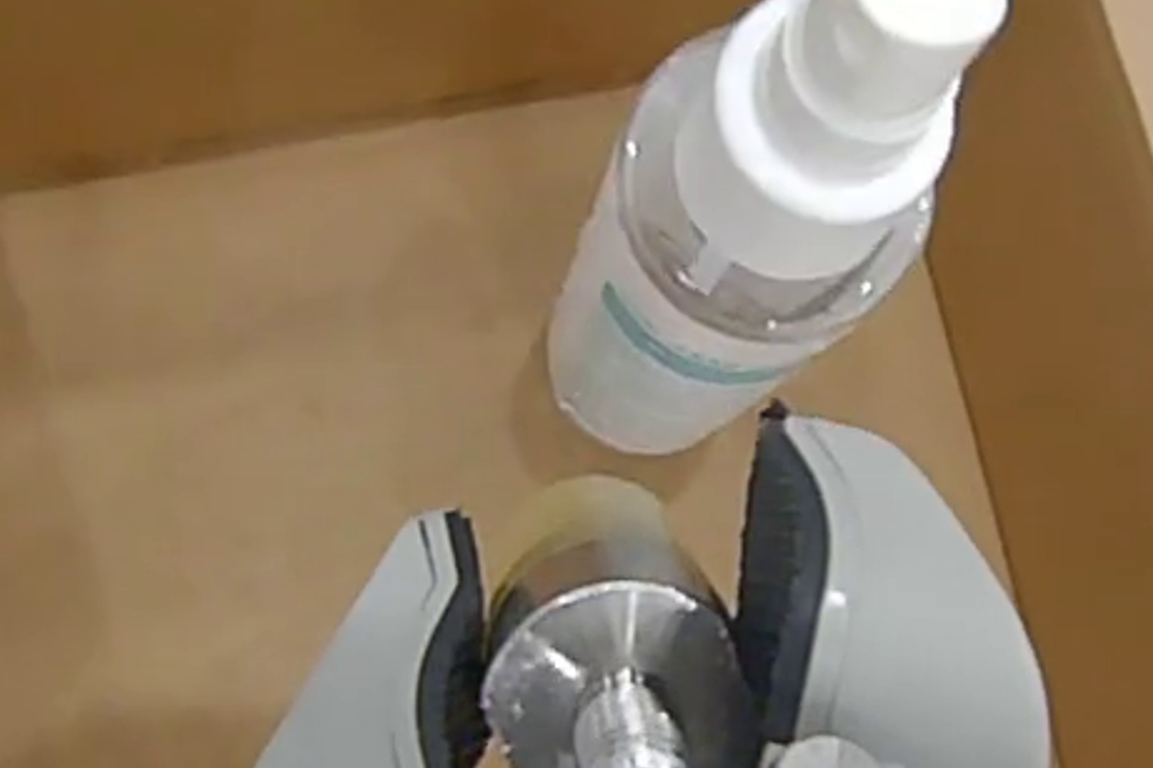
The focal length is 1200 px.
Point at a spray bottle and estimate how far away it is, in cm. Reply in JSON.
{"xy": [761, 218], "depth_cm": 12.8}
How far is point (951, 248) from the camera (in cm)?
23.8
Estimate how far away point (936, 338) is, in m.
0.25
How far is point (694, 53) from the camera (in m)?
0.14
